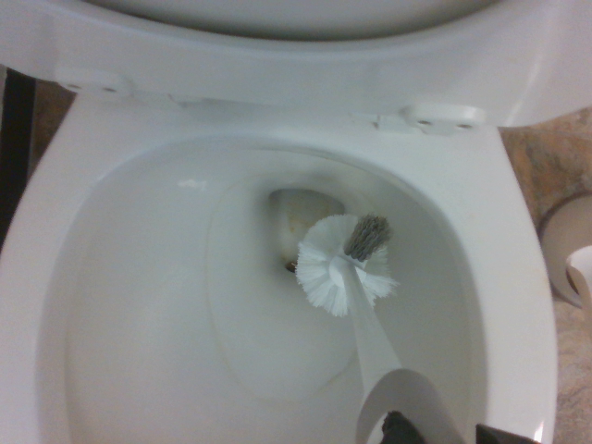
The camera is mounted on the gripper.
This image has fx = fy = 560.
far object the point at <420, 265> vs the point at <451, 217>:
the point at <420, 265>
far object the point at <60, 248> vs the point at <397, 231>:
the point at <397, 231>
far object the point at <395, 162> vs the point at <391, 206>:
the point at <391, 206>
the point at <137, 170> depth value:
14.8 in
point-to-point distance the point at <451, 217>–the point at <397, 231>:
4.3 in
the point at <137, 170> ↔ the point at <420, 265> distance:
8.4 in
